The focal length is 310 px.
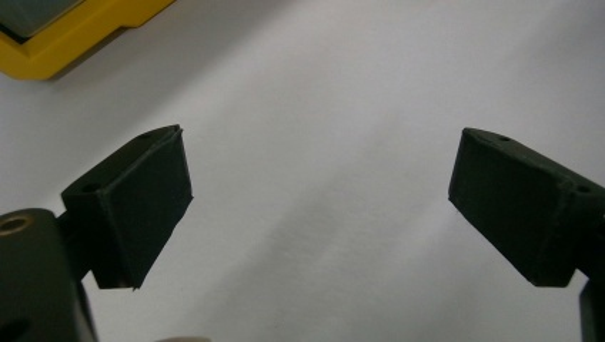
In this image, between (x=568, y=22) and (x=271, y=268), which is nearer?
(x=271, y=268)

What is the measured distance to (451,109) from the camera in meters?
0.164

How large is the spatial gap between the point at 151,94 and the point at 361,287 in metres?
0.167

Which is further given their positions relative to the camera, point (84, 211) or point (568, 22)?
point (568, 22)

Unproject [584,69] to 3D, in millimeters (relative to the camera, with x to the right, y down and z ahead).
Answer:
(148, -54, 161)

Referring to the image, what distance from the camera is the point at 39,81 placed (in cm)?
21.0

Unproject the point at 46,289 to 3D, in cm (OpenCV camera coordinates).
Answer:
(-4.0, 1.9, 4.8)

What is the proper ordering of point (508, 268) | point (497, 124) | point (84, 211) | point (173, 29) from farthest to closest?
point (173, 29) > point (497, 124) > point (508, 268) > point (84, 211)

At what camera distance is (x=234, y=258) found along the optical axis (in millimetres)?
153

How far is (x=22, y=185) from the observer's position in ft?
0.603

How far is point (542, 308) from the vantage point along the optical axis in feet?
0.421

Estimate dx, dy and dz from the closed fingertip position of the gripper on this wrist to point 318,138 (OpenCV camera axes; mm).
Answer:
(4, -13, 61)

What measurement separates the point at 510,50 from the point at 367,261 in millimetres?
141

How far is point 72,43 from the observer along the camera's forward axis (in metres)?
0.192

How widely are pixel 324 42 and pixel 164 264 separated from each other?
15.5 cm

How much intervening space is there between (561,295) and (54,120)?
0.948ft

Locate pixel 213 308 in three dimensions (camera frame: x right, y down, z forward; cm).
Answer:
(-4.2, 6.5, 14.6)

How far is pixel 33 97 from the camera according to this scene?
206mm

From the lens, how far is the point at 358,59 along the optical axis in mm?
182

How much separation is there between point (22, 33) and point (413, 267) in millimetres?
256

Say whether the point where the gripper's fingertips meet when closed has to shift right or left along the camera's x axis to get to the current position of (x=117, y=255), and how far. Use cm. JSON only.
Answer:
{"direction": "left", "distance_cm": 4.6}

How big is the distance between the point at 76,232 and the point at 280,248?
0.096 metres

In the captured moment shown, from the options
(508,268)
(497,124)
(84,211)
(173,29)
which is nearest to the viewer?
(84,211)

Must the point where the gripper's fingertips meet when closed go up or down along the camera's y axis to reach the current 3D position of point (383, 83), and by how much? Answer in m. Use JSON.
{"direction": "up", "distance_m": 0.045}

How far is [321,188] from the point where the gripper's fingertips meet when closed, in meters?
0.053

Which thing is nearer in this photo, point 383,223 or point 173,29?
point 383,223

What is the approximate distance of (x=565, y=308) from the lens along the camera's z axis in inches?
5.01
